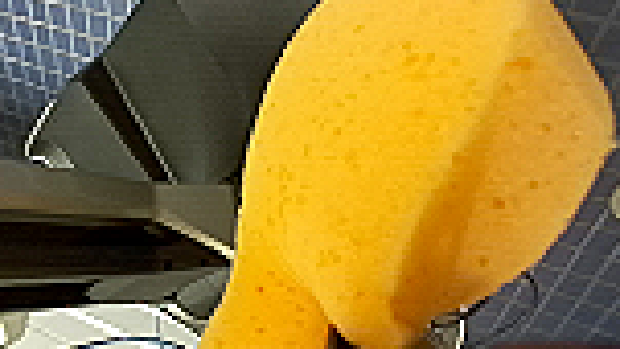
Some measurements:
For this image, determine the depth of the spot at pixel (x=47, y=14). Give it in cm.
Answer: About 76.8 cm.
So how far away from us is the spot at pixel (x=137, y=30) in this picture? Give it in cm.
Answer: Close to 45.4 cm.
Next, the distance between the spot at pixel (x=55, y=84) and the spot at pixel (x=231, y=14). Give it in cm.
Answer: Approximately 73.6 cm.
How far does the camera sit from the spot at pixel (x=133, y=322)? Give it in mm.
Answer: Roughly 1114 mm.
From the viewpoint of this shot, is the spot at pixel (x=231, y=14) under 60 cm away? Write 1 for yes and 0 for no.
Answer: 1
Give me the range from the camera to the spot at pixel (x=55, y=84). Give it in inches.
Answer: I'd estimate 33.5 in.
